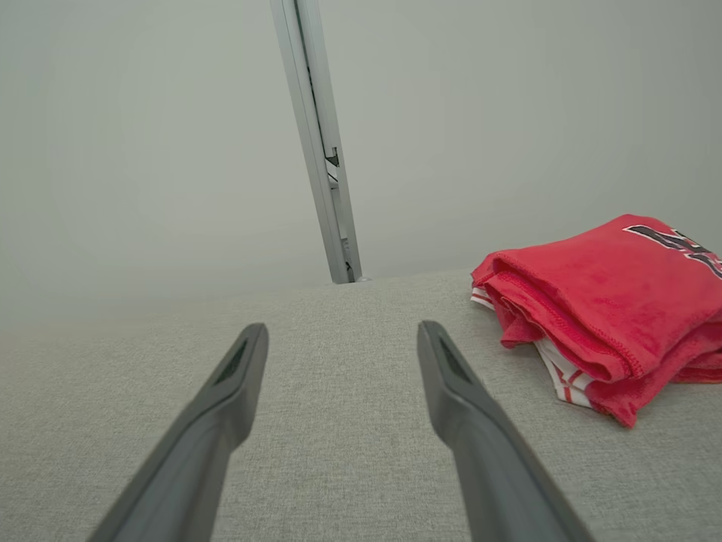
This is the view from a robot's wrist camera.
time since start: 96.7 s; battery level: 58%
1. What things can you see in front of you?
I can see a folded red garment with white parts, a grey fabric-like surface, a metal post, a pale wall and my two gripper fingers.
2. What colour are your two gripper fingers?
Dark grey
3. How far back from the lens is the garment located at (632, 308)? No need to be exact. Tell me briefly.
Somewhere near 25 cm.
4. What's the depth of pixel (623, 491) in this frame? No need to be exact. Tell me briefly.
Its depth is about 19 cm.
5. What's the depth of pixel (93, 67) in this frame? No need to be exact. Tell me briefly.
Approximately 54 cm.
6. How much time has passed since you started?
96.7 s
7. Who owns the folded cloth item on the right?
I can't tell from the photo who owns it.
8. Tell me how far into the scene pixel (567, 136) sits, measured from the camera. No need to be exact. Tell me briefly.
I'd estimate 60 cm.
